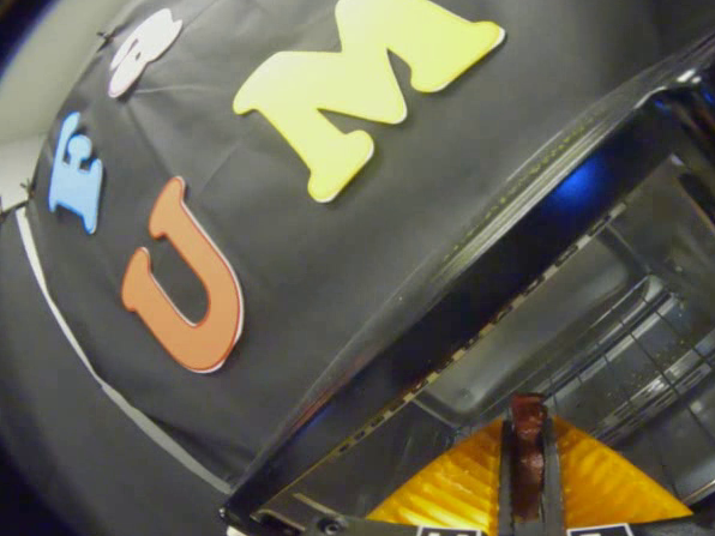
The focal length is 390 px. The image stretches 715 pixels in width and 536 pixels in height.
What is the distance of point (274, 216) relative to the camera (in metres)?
0.540

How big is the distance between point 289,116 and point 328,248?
223 millimetres

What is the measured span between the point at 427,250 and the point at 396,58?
0.302m

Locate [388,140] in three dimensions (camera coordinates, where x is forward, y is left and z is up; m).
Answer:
(0.476, -0.029, 0.184)

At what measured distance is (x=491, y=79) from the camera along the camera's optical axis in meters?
0.417

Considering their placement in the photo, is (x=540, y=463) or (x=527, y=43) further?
(x=527, y=43)

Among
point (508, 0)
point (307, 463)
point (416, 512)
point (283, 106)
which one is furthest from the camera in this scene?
point (283, 106)

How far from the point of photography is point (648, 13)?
0.309 m

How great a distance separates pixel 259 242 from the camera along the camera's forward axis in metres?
0.551

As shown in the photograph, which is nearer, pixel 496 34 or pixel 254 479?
pixel 254 479

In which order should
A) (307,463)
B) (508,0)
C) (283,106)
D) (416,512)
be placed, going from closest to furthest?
(416,512), (307,463), (508,0), (283,106)

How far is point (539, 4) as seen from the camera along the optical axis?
36.8cm

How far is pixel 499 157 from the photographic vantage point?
43.0 centimetres

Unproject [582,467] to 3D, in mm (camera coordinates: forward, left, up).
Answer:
(82, -57, -66)

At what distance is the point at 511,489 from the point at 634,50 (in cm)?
56.3

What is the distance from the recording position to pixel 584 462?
8.4 centimetres

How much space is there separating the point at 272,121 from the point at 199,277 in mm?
284

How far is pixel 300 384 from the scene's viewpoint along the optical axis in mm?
546

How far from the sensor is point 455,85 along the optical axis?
0.435 metres

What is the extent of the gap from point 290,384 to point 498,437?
48.0 cm

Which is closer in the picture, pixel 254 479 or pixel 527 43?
pixel 254 479

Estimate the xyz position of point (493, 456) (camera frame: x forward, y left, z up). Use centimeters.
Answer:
(10.0, -3.6, -6.7)

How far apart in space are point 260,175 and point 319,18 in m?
0.286
